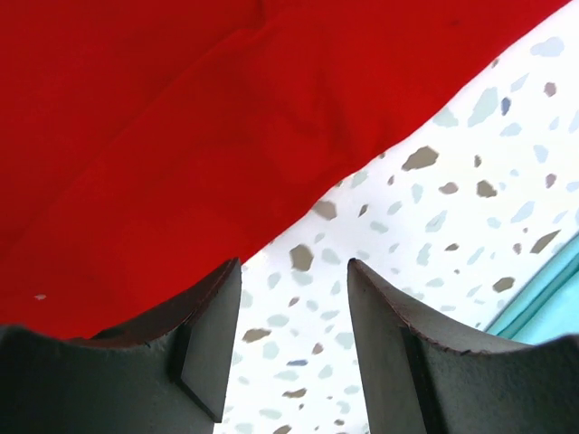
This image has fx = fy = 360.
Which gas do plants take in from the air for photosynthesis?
Plants take in carbon dioxide.

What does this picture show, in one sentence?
It shows a gripper's two dark fingers above a speckled white surface with a red cloth on it and part of a turquoise item at the right edge.

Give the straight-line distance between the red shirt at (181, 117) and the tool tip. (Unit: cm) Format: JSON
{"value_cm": 10.4}

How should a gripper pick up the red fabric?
Pinch a fold or an edge of the cloth gently and lift slowly so it doesn't slip or snag.

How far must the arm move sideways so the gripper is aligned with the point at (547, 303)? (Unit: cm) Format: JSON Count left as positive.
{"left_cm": -20.3}

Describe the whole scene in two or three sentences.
A bright red piece of fabric covers much of the upper left of a white surface patterned with grey, brown and pale blue-grey speckles like terrazzo. A light turquoise item with a folded edge pokes in at the right side. Two dark gripper fingers reach in from the bottom of the view.

